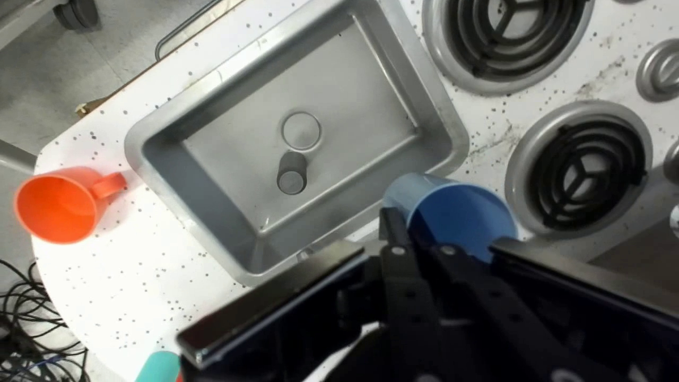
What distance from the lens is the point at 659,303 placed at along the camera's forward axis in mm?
94

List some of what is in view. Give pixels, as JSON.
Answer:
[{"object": "blue cup", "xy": [421, 193]}]

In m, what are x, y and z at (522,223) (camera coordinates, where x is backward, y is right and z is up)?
(-0.356, 0.168, -0.030)

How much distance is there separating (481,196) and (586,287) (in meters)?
0.08

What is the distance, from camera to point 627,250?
0.38 metres

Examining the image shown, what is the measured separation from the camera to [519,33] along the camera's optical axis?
294mm

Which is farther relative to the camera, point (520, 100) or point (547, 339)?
point (520, 100)

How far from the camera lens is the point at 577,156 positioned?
12.88 inches

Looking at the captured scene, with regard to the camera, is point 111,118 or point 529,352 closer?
point 529,352

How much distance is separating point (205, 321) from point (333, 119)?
12.57 inches

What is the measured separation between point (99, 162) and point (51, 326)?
994 mm

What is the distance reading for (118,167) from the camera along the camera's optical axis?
0.32 meters

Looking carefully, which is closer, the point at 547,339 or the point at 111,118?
the point at 547,339

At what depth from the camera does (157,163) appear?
1.078 feet

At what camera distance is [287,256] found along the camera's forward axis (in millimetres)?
360

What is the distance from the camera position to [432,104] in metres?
0.31

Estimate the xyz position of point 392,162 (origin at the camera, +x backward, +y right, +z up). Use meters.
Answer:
(-0.383, 0.053, 0.028)

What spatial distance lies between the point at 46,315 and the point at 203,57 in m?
1.08
